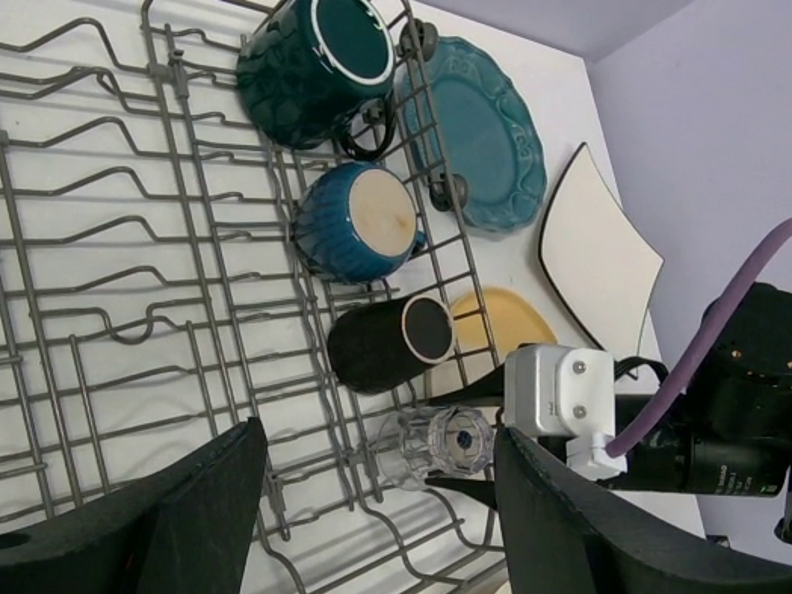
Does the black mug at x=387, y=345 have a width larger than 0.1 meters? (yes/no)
no
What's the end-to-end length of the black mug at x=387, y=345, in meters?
0.095
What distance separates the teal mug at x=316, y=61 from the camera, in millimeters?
379
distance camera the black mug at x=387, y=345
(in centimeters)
40.0
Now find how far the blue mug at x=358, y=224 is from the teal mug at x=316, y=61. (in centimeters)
10.6
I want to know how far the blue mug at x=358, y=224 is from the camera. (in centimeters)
39.9
